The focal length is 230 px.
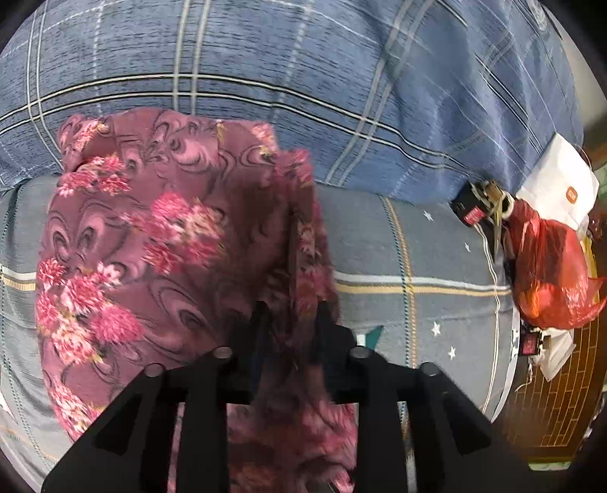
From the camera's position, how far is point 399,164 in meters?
0.231

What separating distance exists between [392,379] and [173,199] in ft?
0.469

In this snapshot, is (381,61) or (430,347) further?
(430,347)

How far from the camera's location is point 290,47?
4.77 inches

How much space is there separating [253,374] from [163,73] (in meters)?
0.194

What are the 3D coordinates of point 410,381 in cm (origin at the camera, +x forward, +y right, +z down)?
(6.5, 4.1, 4.6)

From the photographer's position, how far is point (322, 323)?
0.097 meters

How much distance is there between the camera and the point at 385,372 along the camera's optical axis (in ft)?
0.210

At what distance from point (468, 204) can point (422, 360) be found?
26.7 centimetres

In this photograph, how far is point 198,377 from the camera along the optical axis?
6.2 centimetres

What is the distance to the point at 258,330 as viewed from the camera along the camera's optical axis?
8.9cm

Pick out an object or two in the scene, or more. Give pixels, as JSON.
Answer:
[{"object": "red plastic bag", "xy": [546, 273]}, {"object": "grey bedsheet", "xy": [417, 250]}, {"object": "blue plaid quilt", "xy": [304, 76]}, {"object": "white paper bag", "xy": [562, 186]}]

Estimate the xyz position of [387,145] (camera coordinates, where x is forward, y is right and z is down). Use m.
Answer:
(0.208, 0.095, -0.105)

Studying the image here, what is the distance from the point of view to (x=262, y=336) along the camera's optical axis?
0.088m

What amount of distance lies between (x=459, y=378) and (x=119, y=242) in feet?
1.180

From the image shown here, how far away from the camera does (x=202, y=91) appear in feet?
0.450

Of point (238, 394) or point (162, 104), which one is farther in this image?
point (162, 104)

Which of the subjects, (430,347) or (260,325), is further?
(430,347)
